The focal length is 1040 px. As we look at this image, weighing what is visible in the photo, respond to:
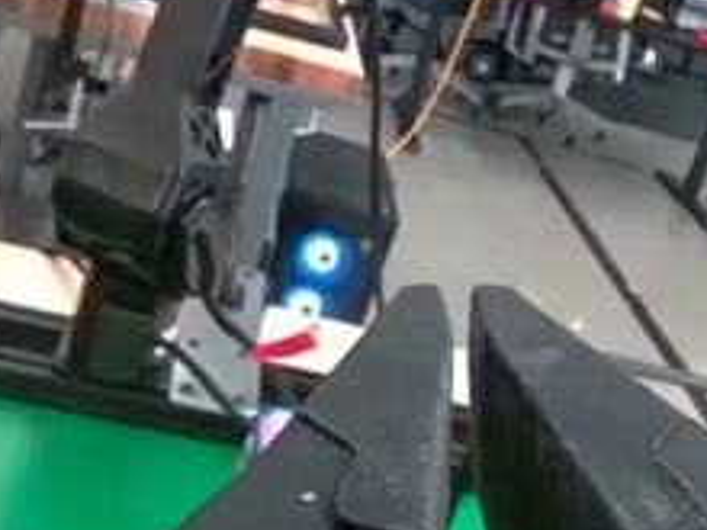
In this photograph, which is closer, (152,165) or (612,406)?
(612,406)

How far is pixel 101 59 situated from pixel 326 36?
404 mm

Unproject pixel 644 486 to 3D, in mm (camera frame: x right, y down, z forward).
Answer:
(18, 14, 66)

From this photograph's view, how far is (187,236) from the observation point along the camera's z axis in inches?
21.82

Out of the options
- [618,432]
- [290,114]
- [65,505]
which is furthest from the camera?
[290,114]

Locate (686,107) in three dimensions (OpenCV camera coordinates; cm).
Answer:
(157.1, -74.5, 482.2)

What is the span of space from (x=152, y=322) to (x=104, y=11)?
40.20 inches

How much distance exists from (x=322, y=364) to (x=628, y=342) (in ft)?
8.28

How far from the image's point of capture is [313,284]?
6.983ft

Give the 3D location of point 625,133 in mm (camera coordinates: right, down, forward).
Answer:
(1296, -632, 4898)

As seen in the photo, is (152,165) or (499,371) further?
(152,165)

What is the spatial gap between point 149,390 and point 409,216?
297.3 centimetres

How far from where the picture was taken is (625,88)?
4806 mm

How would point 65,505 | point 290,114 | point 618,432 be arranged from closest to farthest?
point 618,432
point 65,505
point 290,114

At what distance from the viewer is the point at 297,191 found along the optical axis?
6.816 feet

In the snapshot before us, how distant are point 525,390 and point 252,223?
1620mm

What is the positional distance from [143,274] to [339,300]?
1.57 metres

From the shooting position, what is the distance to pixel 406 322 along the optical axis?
9.5 cm

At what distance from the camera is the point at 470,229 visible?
11.828 ft

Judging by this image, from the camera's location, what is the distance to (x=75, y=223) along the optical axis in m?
0.55

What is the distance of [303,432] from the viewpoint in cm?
7.4

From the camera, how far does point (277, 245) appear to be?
2108 mm

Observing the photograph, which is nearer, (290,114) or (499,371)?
(499,371)
